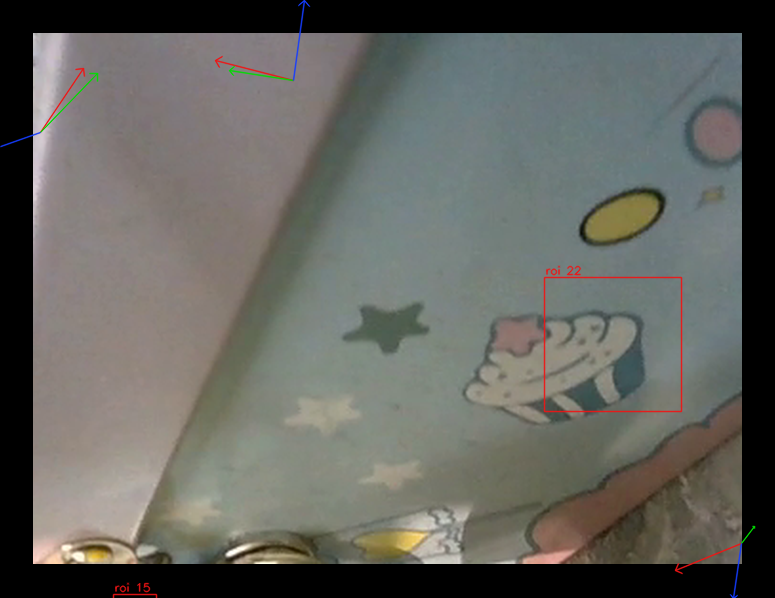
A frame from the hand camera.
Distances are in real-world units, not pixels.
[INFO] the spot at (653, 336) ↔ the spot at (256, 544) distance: 54 millimetres
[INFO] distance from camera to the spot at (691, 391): 80 millimetres
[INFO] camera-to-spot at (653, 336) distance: 73 millimetres
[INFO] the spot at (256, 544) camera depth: 92 millimetres
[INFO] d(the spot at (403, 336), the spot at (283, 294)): 12 millimetres
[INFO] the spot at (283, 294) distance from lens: 64 millimetres
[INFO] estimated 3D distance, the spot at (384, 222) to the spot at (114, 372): 28 millimetres
